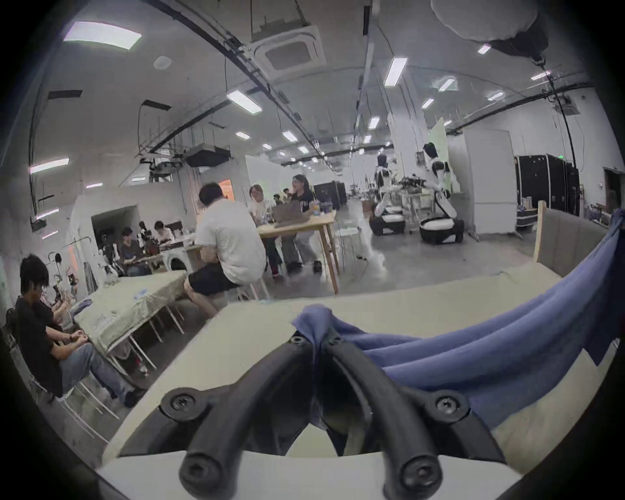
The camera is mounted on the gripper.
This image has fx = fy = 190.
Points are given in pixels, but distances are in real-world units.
Measured point to point, the point at (x=223, y=355) and the point at (x=282, y=318) are 1.0 feet apart.
Of the point at (x=223, y=355) and the point at (x=308, y=155), the one nearer the lens is the point at (x=223, y=355).
Of the point at (x=320, y=97) and the point at (x=229, y=242), the one nearer the lens is the point at (x=229, y=242).
From the lens, the point at (x=218, y=192) is about 4.2 feet away.
The point at (x=282, y=318) is at a depth of 2.6 feet.
Relative to the camera, the point at (x=436, y=175) sits at a depth of 6.9 feet.
